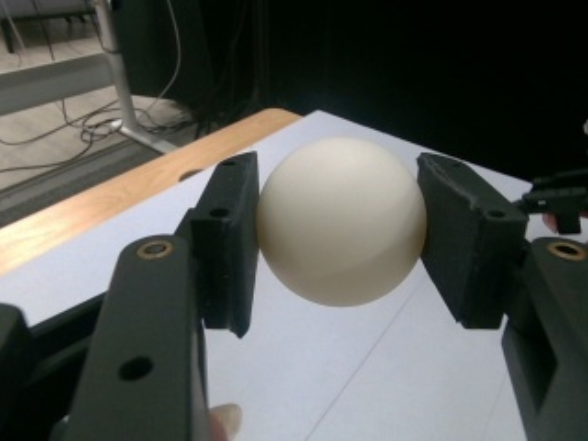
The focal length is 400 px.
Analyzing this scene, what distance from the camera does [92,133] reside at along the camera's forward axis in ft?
7.039

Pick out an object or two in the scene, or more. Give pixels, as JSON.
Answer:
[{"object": "ball", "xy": [340, 221]}]

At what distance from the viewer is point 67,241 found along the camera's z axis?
406 mm

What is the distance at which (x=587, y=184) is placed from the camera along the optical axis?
0.336 metres

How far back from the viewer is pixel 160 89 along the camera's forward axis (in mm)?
2071

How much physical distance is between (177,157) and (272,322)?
35.1 centimetres

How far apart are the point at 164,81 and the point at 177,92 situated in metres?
0.078

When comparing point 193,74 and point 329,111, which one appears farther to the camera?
point 193,74

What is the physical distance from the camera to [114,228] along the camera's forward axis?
1.388ft

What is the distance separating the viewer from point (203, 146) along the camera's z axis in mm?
621

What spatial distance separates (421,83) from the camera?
1.241 meters

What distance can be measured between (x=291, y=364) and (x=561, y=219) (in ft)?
0.901

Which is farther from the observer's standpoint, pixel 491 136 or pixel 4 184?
pixel 4 184

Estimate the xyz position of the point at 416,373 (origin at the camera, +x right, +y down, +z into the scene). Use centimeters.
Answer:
(9.2, 11.5, 29.5)

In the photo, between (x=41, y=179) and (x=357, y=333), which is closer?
(x=357, y=333)

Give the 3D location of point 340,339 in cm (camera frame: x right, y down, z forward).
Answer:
(3.8, 9.5, 31.8)

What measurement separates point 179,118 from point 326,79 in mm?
1057

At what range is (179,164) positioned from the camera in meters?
0.576
